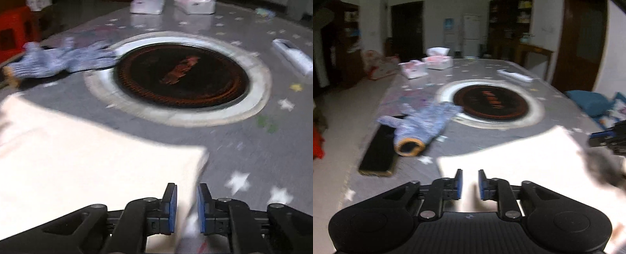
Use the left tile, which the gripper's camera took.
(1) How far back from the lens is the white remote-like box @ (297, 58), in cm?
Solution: 42.9
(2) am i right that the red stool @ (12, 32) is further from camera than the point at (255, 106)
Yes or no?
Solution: yes
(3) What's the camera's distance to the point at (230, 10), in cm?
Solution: 72.8
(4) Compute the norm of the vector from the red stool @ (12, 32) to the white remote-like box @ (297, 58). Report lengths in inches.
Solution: 74.5
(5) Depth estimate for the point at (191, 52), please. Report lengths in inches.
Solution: 17.7
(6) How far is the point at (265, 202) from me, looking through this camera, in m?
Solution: 0.205
